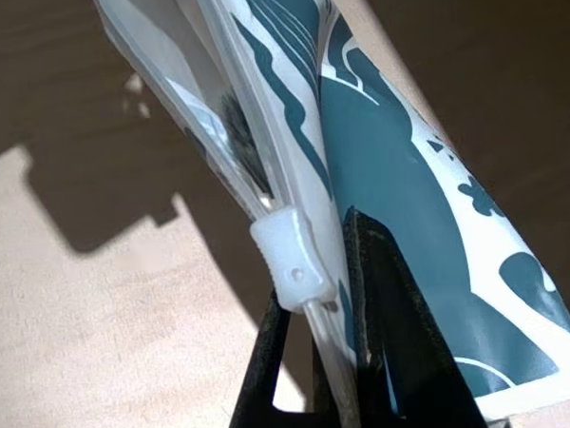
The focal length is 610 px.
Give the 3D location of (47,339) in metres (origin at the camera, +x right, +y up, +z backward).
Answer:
(-0.083, -0.044, -0.213)

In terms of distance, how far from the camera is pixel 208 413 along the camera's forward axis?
0.650ft

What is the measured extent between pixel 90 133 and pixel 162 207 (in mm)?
46

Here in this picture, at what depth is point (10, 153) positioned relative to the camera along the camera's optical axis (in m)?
0.247

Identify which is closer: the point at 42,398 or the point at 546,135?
the point at 42,398

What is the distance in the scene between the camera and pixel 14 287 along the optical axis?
0.223 metres

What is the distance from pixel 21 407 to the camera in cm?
20.4

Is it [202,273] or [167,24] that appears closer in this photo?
[167,24]

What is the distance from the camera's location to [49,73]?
0.262 meters

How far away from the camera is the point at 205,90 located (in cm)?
10.3

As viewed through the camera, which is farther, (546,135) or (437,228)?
(546,135)

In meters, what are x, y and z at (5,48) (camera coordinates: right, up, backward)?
(-0.122, 0.071, -0.270)

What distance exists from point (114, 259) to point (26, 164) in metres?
0.058

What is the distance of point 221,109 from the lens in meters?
0.103

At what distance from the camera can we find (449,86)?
0.813 feet

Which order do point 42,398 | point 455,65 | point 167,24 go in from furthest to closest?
point 455,65 > point 42,398 > point 167,24

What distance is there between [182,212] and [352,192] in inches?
4.72

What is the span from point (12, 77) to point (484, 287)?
0.734ft

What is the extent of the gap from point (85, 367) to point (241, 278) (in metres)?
0.062

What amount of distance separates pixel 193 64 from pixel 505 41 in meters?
0.190

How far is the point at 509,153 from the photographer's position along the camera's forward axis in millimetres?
233

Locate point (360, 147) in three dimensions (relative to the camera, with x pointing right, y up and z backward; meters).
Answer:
(0.015, 0.014, -0.127)

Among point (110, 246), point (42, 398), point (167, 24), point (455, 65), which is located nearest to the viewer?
point (167, 24)
